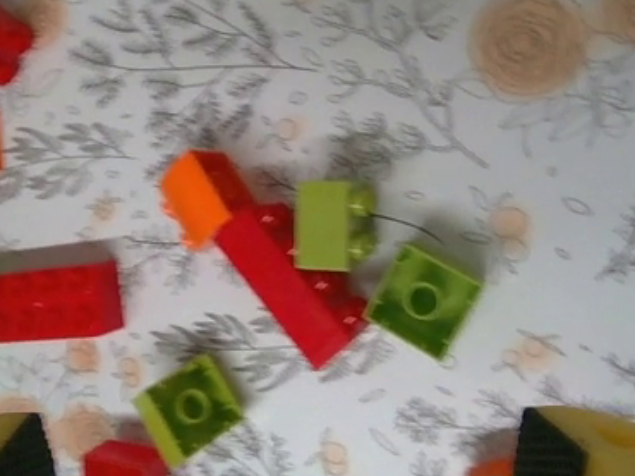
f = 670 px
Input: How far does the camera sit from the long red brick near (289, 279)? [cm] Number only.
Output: 24.6
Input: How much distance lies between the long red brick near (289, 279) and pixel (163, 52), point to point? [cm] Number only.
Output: 12.0
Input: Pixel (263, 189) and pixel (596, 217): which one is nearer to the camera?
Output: pixel (596, 217)
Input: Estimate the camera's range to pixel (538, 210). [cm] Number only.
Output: 24.8
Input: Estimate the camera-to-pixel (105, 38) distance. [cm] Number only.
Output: 29.6
